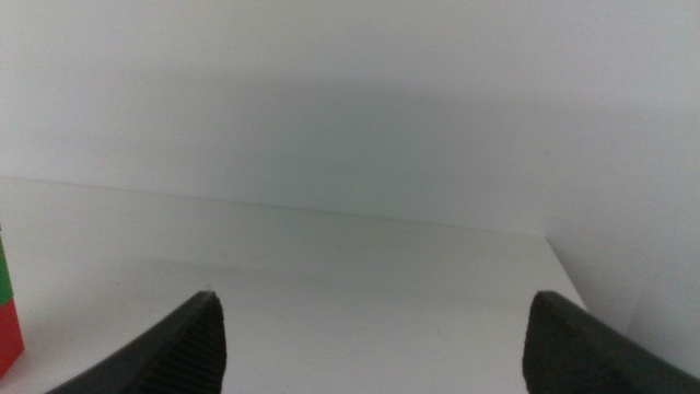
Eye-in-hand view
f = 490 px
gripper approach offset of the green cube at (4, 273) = 19.9 centimetres
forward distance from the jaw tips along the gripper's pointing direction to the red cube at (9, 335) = 19.8 centimetres
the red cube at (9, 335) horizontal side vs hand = left
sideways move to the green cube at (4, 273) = left: 24.4 centimetres
